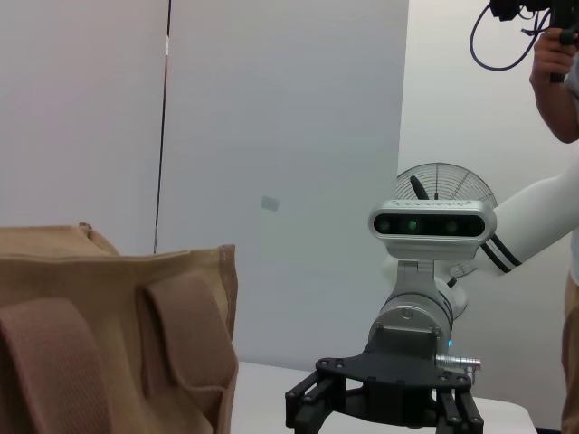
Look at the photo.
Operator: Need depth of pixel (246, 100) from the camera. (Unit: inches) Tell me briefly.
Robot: Pixel (246, 100) sits 37.6 inches from the camera.
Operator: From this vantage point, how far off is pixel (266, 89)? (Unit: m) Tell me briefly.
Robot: From the viewpoint of this photo, pixel (266, 89) is 0.947 meters away.
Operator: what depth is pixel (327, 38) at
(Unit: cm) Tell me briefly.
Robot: Seen from the camera, pixel (327, 38) lies at a depth of 92.0 centimeters.
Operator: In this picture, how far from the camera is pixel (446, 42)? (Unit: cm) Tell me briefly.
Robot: Pixel (446, 42) appears at a camera distance of 201.1 centimeters.
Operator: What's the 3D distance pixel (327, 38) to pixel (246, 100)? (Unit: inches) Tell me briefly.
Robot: As the crow flies, pixel (327, 38) to pixel (246, 100) is 6.7 inches.
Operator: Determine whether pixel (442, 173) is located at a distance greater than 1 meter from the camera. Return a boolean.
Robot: True
